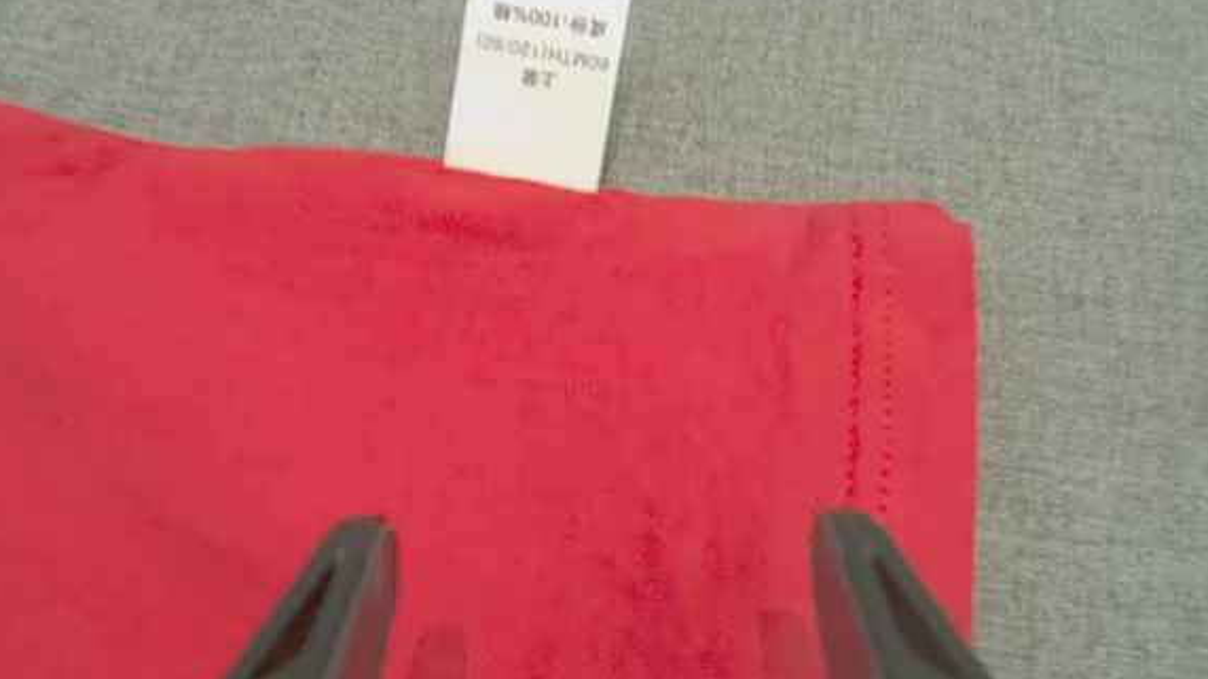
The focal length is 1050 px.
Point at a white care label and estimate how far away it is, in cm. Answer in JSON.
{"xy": [540, 22], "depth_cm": 16.5}
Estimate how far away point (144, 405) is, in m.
0.158
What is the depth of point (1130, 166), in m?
0.186
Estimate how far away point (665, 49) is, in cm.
19.0
